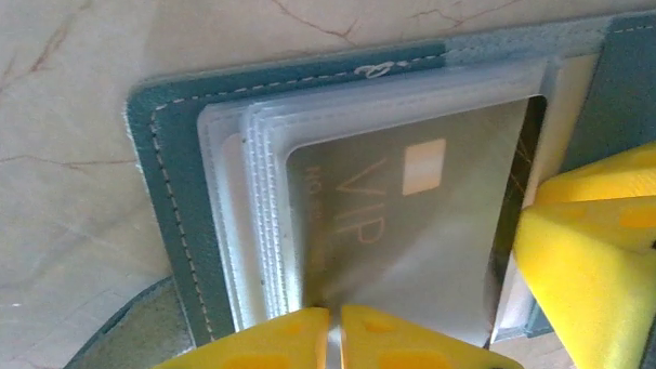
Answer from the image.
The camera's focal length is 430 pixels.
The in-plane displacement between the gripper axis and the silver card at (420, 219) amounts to 1.8 centimetres right and 2.5 centimetres up.
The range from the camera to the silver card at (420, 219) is 8.6 centimetres.
